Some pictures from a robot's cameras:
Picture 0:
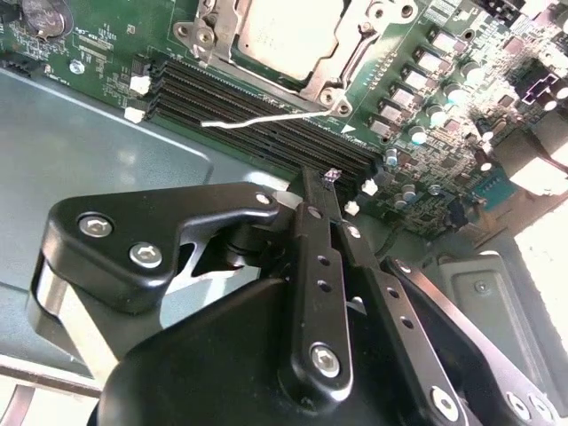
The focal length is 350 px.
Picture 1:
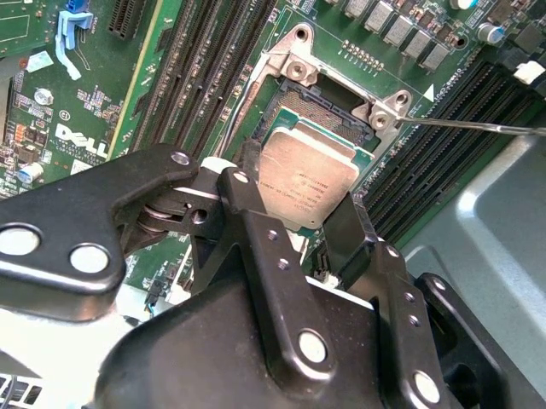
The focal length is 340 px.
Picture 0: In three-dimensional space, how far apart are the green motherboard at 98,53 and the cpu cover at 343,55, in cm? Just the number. 13.4
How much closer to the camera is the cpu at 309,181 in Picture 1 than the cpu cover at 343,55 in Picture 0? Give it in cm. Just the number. 3.0
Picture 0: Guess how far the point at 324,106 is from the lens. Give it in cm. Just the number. 19.3
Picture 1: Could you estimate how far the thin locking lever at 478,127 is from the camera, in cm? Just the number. 11.8
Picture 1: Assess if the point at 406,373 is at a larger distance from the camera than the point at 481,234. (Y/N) N
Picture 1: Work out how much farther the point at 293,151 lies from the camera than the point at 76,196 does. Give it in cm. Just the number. 6.6
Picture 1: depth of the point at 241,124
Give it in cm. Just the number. 16.5
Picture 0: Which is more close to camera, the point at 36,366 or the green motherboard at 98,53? point at 36,366
